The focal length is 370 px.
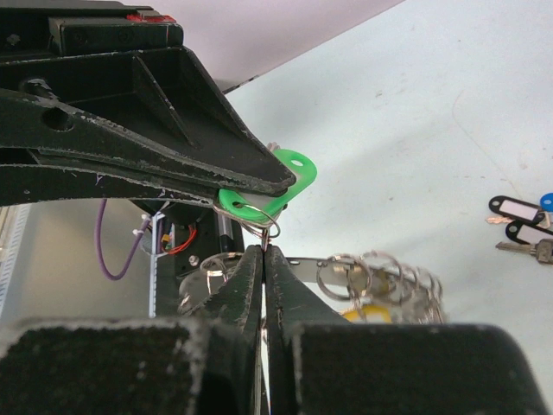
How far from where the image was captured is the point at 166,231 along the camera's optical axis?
57.4cm

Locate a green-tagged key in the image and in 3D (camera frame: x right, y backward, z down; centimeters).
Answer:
(295, 171), at (0.7, -14.4, -1.4)

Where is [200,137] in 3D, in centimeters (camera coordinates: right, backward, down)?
(-2.9, -14.1, -2.6)

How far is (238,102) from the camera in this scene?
0.657m

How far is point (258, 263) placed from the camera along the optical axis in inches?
4.68

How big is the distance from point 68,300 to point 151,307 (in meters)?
0.189

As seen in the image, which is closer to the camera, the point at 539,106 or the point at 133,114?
the point at 133,114

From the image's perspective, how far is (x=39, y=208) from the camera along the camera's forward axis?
0.777 metres

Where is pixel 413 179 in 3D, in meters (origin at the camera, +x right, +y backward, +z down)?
(0.160, -0.440, -0.033)

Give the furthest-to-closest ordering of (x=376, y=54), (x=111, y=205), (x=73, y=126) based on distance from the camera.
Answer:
(x=111, y=205), (x=376, y=54), (x=73, y=126)

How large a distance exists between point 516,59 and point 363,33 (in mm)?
233

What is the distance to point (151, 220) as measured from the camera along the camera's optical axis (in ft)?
1.968

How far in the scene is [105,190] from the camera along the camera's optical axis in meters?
0.140

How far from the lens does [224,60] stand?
70.8 centimetres

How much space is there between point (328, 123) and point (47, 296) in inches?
21.64

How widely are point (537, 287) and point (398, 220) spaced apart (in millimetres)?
142

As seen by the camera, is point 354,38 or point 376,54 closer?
point 376,54

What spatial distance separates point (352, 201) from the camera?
46.0 centimetres
